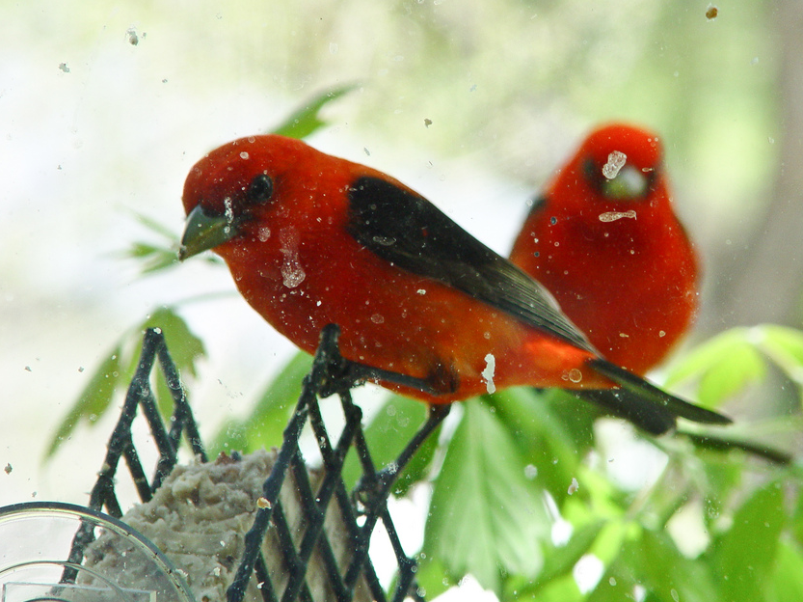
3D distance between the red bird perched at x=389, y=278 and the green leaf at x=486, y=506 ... 85 millimeters
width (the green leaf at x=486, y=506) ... 34 millimeters
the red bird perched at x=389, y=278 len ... 159 millimeters
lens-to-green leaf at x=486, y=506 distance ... 358 millimeters
